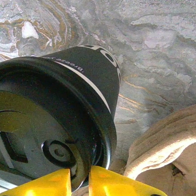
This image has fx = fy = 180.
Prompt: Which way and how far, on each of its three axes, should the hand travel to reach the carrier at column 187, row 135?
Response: 2.6 inches to the right, then 0.4 inches up, then 0.9 inches forward

